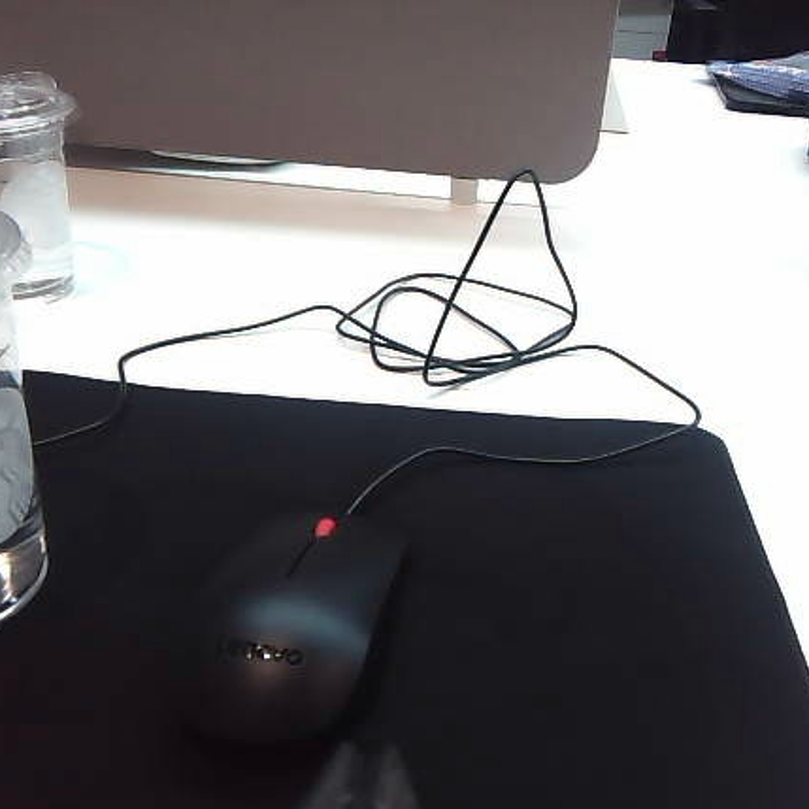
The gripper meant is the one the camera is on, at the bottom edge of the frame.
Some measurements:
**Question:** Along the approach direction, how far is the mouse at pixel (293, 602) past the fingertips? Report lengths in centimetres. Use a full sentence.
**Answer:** Looking down the gripper's axis, the fingertips are behind the mouse at pixel (293, 602) by 13.5 cm.

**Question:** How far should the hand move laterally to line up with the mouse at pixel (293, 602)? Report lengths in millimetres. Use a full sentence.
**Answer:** To be in line with the mouse at pixel (293, 602), the fingertips should slide 42 mm left.

